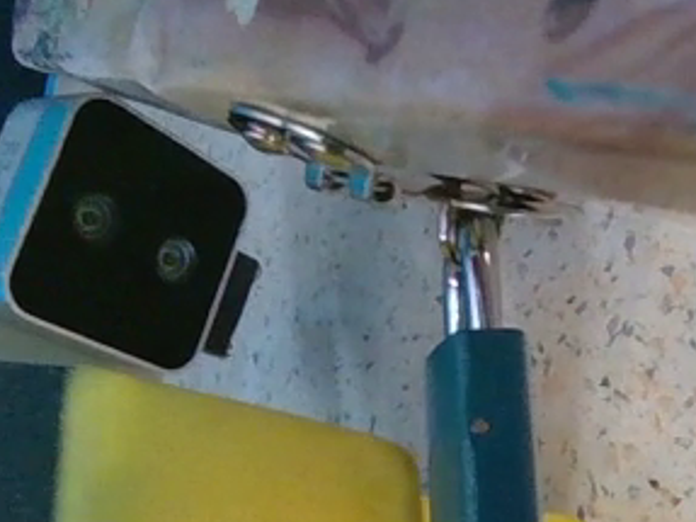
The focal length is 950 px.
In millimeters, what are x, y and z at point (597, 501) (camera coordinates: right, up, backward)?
(42, -40, -152)

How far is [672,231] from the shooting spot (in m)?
0.150

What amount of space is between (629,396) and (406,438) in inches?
2.63

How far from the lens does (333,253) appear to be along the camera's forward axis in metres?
0.254

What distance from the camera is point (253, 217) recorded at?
308 mm

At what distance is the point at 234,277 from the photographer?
0.665 feet

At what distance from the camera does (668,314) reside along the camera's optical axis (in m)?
0.148

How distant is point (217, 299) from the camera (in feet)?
0.650

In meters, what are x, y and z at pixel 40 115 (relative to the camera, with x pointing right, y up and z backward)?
(-0.055, 0.026, -0.184)

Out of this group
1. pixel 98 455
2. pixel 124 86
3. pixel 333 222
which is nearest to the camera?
pixel 98 455

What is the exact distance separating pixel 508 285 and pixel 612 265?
29mm

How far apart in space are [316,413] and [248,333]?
5.7 centimetres

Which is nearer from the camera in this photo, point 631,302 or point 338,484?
point 338,484

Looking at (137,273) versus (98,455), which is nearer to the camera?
(98,455)

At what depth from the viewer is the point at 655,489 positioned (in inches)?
5.59

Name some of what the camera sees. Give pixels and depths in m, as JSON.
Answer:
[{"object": "padlock", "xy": [486, 455], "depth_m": 0.090}]

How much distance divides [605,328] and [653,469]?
0.089 feet

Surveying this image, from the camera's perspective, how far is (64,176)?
0.577 feet
